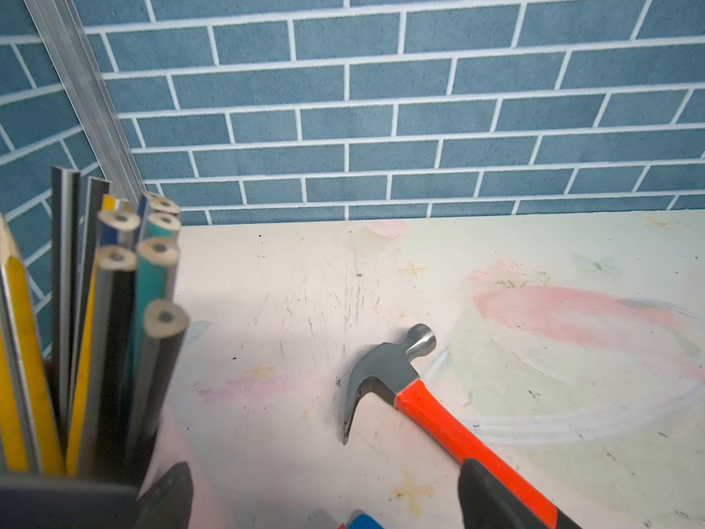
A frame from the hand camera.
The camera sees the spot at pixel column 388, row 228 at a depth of 40.4 cm.
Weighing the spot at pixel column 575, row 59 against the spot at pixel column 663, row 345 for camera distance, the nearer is the spot at pixel column 663, row 345.
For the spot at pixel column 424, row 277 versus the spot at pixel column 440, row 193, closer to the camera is the spot at pixel column 424, row 277.
